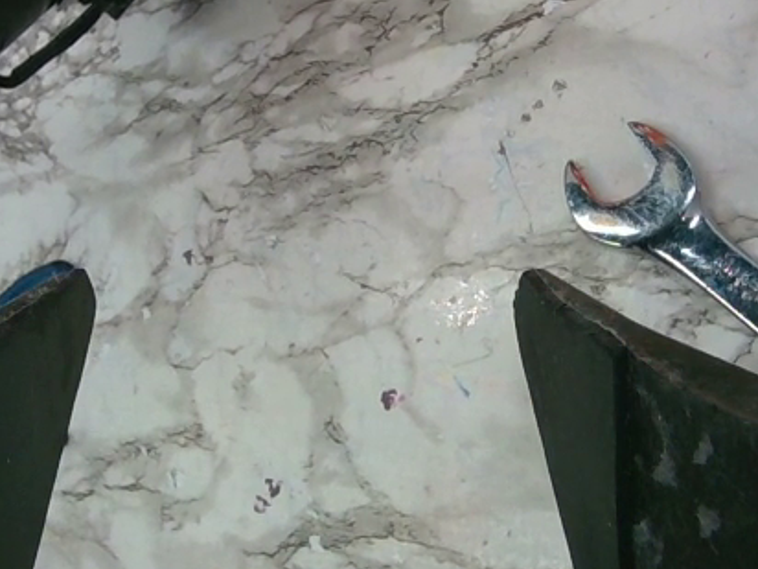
**In the camera image, if the gripper moves a little to the right, is it moving toward or away from the steel wrench at (661, 220)?
(a) toward
(b) away from**
(a) toward

**Would a sideways shift to the camera's left take the gripper away from or toward the steel wrench at (661, 220)?
(a) away from
(b) toward**
(a) away from

